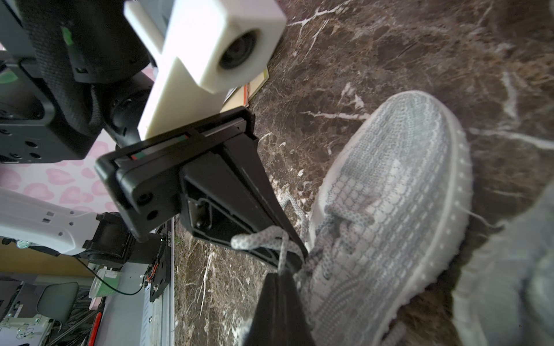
(1) What's the range from the camera to pixel column 138, row 18? Give it in millimetres. Leave out the unit.
Solution: 81
(2) Give me the range from the camera to pixel column 149, row 262. Give it in millimetres. Leave out the unit.
Solution: 432
(3) At what distance from the camera does pixel column 310, row 119 appear? Give it in millimetres. Leave out the unit.
Solution: 253
(4) Camera distance of pixel column 203, row 54? Give it in millimetres. Leave out the unit.
Solution: 66
(5) Is it pixel column 282, row 144 or pixel column 78, row 219 that's farther from the camera?
Solution: pixel column 78, row 219
(6) Looking at this photo, what's the depth of pixel column 196, row 284? Give it in millimetres. Leave out the unit.
Solution: 313
(7) Distance from pixel column 203, row 54 to pixel column 78, row 219? Give it in millimetres. Leave out the unit.
Solution: 423
